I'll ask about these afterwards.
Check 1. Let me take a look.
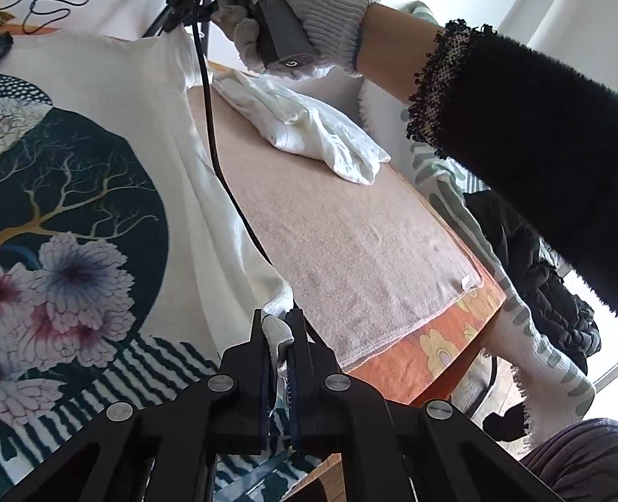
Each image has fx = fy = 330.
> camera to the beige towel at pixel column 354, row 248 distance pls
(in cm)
30.5
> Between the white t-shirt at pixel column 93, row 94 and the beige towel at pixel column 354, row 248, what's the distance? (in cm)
29.5
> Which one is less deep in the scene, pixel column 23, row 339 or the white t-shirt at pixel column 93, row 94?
pixel column 23, row 339
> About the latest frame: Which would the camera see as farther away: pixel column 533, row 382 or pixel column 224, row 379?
pixel column 533, row 382
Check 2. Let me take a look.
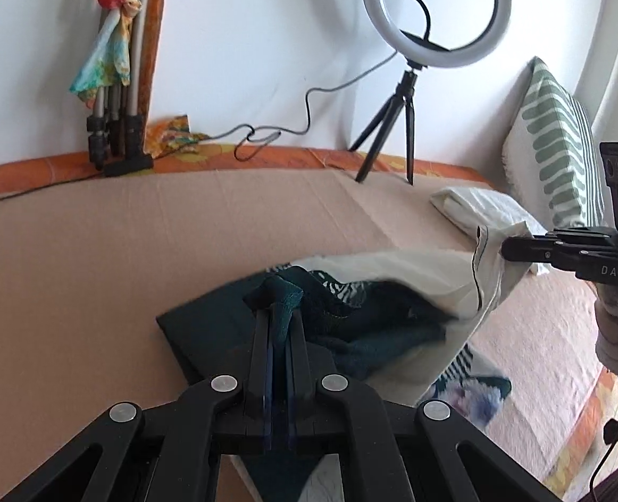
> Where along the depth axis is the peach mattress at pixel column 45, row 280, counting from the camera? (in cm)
22.0
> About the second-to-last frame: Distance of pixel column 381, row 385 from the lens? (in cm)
20.4
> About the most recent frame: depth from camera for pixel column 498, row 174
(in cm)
88.9
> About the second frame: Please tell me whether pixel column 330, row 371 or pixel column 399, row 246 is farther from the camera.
pixel column 399, row 246
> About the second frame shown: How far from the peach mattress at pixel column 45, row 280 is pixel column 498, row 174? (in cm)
109.9
